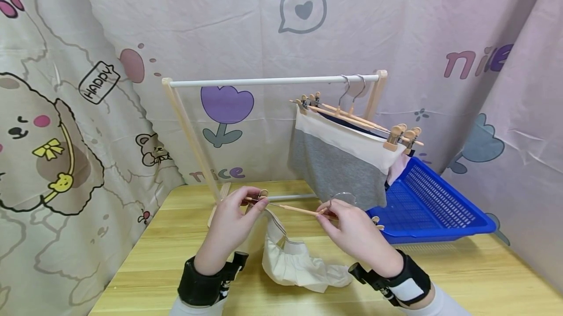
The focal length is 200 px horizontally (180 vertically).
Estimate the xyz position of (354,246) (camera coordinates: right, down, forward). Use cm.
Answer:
(11.9, 15.4, 31.6)

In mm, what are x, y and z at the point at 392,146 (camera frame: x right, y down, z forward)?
(206, -24, 365)

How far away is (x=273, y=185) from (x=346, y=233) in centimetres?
45.3

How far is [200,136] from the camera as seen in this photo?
62.7 centimetres

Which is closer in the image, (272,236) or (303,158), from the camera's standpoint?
(272,236)

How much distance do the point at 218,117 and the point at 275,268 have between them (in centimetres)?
45.5

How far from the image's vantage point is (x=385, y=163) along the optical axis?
1.258 feet

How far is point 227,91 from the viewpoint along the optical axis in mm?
544

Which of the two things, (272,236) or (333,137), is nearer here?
(272,236)

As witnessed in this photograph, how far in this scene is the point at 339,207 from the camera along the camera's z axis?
0.352 metres

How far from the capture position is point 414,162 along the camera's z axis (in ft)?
2.293

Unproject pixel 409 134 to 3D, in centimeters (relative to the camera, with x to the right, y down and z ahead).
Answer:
(22.3, -4.5, 34.2)

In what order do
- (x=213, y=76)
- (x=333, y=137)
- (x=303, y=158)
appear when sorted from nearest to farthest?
1. (x=333, y=137)
2. (x=213, y=76)
3. (x=303, y=158)

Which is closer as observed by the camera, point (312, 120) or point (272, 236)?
point (272, 236)

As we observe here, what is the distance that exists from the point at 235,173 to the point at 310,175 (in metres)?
0.311

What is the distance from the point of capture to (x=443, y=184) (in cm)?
58.2

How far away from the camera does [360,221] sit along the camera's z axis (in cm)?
32.9

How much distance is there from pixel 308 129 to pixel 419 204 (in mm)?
460

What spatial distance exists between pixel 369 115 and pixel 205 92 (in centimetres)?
41.8

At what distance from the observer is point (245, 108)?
1.902ft

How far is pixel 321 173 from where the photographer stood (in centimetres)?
54.4

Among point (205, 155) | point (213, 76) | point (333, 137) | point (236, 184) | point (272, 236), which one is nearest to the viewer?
point (272, 236)

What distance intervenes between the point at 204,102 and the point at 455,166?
0.792 m
